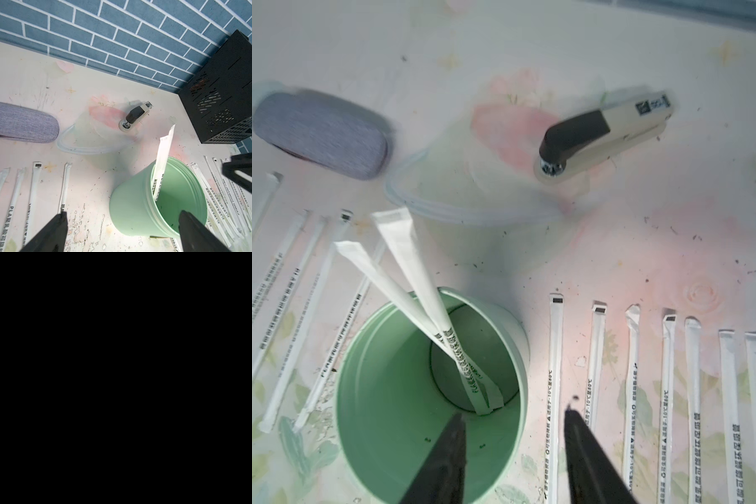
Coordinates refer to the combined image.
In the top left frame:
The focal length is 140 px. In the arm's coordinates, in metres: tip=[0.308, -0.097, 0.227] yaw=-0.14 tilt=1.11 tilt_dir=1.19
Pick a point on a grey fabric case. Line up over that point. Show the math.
Grey fabric case: at (6, 122)
Where the gripper would land: (70, 227)
Gap right in the picture ≈ -0.150 m
Gap up in the picture ≈ 0.152 m
Picture right, in the arm's axes = (cos(yaw), sin(yaw)) = (cos(-0.14), sin(-0.14)) = (0.990, -0.140)
Picture up, in the arm's axes = (-sin(yaw), cos(yaw)) = (0.140, 0.990)
Move = gap right × picture right + gap up × picture up = -0.150 × (0.990, -0.140) + 0.152 × (0.140, 0.990) = (-0.127, 0.171) m
Target = tip + move = (0.308, -0.097) + (-0.127, 0.171) = (0.181, 0.074) m
Distance to move = √((-0.127)² + 0.171²) = 0.213 m
Lined up to begin with (within 0.02 m)? 0.213 ≥ 0.02, so no
